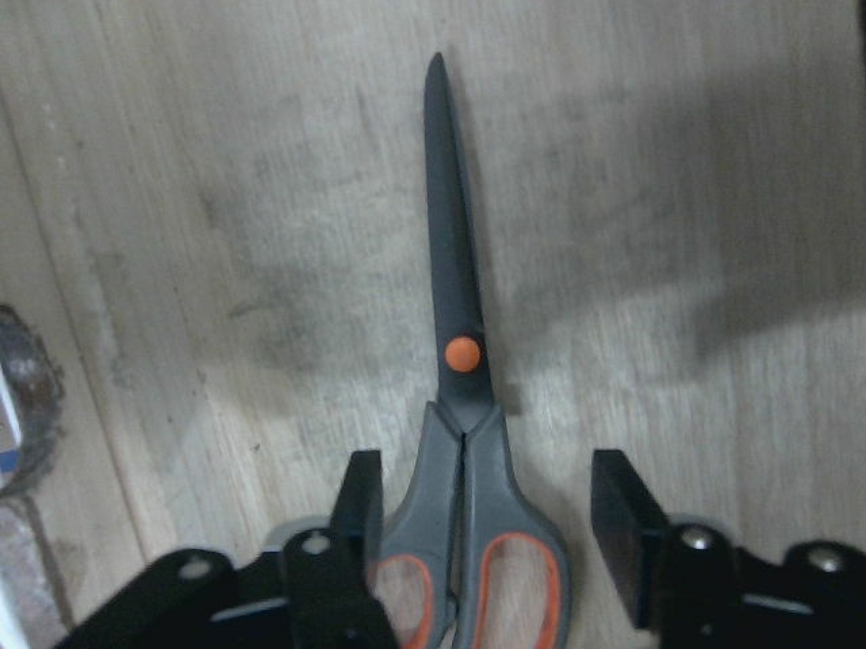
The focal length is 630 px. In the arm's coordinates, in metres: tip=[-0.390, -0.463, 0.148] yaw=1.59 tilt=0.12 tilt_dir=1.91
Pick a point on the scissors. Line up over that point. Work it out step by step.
Scissors: at (459, 406)
Where the gripper would land: (476, 443)
Offset right in the image ≈ -0.005 m
Offset up in the image ≈ 0.010 m
Image right, in the arm's axes = (cos(yaw), sin(yaw)) = (cos(1.59), sin(1.59)) = (-0.019, 1.000)
Image up, in the arm's axes = (-sin(yaw), cos(yaw)) = (-1.000, -0.019)
Move = offset right · image right + offset up · image up = -0.005 · (-0.019, 1.000) + 0.010 · (-1.000, -0.019) = (-0.010, -0.005) m
Goal = tip + move = (-0.390, -0.463) + (-0.010, -0.005) = (-0.400, -0.468) m
Distance to move = √((-0.010)² + (-0.005)²) = 0.011 m
Lined up before the move (within 0.02 m)? 0.011 < 0.02, so yes
